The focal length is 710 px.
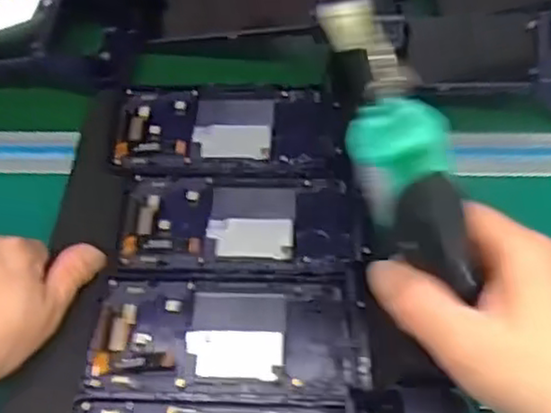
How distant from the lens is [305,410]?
1.338ft

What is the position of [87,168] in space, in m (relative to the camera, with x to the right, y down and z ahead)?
(-0.133, -0.027, 0.505)

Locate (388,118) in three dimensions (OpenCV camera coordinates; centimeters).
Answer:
(4.7, -3.6, 29.3)

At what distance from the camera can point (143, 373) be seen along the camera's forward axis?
1.386 feet

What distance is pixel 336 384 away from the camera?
418mm

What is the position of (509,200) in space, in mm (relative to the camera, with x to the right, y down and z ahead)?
(312, -8, 950)

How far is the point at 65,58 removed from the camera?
53.9cm

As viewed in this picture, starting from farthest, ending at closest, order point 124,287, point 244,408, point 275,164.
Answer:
point 275,164
point 124,287
point 244,408

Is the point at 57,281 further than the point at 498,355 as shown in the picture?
Yes

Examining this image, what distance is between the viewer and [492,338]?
1.001ft

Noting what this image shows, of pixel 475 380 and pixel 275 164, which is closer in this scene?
pixel 475 380

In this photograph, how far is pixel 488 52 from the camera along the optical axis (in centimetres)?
54.1

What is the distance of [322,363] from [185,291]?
9.8cm

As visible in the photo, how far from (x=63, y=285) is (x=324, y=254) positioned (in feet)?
0.546

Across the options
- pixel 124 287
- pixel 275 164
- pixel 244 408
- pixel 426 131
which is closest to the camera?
pixel 426 131

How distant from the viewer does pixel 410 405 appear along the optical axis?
1.204 ft

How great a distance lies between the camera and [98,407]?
0.413m

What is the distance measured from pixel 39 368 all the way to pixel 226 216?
15.4cm

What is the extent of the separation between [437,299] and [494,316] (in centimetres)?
2.5

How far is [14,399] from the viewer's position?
0.407 m

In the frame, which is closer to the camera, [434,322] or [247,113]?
[434,322]

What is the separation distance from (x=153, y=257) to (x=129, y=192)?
0.173 feet

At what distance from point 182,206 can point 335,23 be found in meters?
0.232
